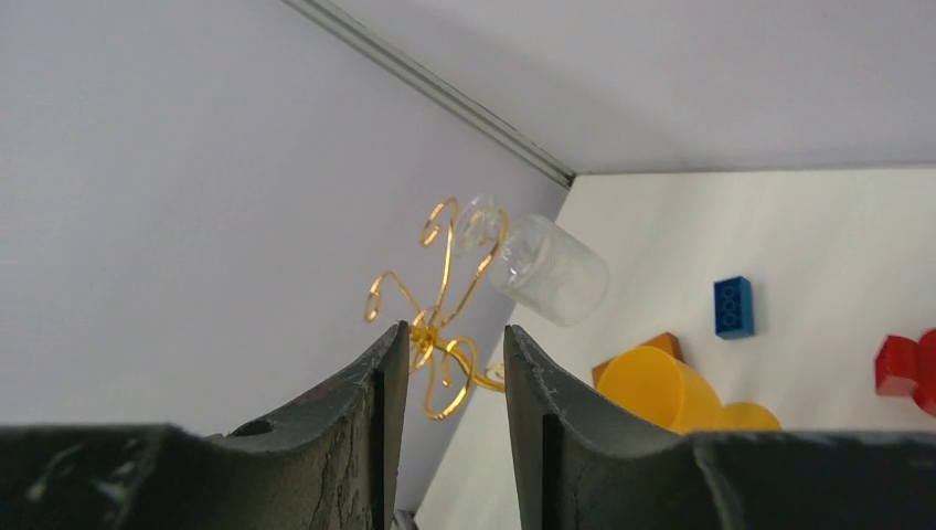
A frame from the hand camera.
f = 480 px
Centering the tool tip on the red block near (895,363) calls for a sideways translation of 324 mm right.
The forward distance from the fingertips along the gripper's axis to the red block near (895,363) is 92 mm.
